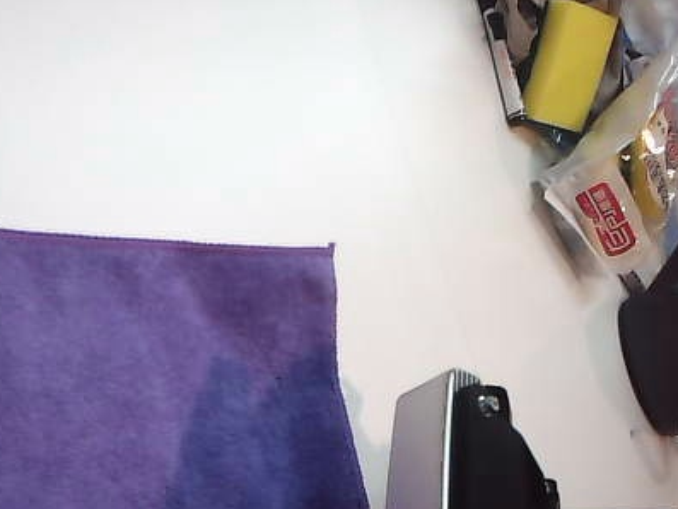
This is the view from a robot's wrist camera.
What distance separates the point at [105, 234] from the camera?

30.4cm

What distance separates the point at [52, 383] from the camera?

26.3cm

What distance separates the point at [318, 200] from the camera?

43.2cm

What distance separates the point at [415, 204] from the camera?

52.3cm

